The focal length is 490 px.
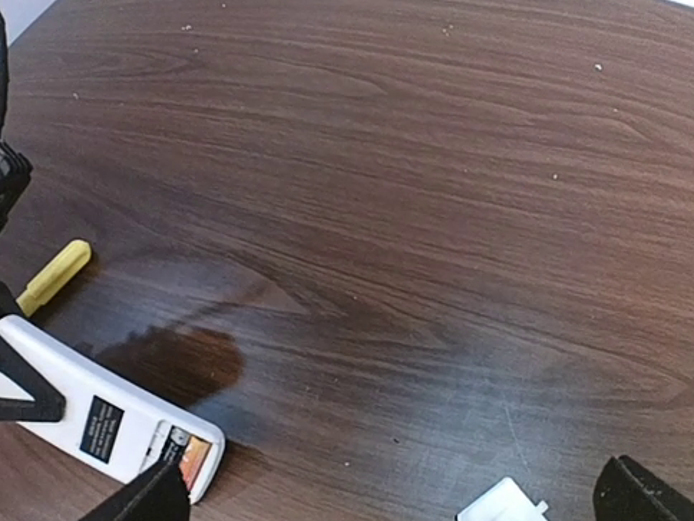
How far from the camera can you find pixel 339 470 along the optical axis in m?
0.235

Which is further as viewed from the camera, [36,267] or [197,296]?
[36,267]

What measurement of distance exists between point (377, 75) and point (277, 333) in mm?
224

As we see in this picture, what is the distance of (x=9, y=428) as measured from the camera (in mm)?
270

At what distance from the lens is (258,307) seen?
0.944 feet

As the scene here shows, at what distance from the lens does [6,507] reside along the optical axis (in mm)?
242

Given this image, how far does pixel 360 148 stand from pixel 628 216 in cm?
19.0

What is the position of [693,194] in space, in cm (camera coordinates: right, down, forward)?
(23.9, -4.3, 27.5)

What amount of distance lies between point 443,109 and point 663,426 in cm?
26.2

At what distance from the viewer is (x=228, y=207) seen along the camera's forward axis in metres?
0.330

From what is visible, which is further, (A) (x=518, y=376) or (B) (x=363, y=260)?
(B) (x=363, y=260)

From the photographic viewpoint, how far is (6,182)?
0.620ft

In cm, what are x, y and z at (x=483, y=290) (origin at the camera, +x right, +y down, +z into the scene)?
(7.8, 1.8, 26.9)

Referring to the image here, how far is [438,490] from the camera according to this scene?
221 mm

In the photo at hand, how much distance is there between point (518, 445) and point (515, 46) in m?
0.321

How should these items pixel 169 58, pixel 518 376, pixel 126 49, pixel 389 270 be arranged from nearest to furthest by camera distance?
pixel 518 376 → pixel 389 270 → pixel 169 58 → pixel 126 49

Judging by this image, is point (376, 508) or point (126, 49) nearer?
point (376, 508)

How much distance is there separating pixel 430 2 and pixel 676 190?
29.0 centimetres

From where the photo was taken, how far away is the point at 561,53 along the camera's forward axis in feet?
1.185

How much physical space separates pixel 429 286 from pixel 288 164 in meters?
0.137

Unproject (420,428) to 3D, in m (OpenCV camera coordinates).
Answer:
(0.037, 0.086, 0.238)

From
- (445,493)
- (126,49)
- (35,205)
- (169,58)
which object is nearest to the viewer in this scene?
(445,493)

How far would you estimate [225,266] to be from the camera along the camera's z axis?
30.6cm
